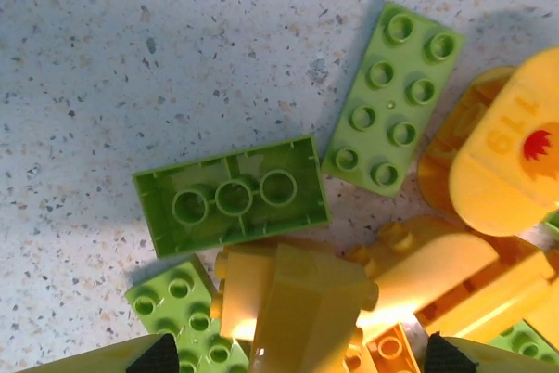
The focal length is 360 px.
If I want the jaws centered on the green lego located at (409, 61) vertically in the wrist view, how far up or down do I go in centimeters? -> Up by 6.5 cm
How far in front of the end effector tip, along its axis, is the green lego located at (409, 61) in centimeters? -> 7.4 cm
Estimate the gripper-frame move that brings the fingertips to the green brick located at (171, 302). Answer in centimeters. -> Left by 5.3 cm, down by 2.3 cm and forward by 4.7 cm
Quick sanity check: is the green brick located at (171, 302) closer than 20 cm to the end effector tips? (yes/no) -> Yes
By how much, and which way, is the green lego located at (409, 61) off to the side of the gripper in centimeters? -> Right by 3.8 cm
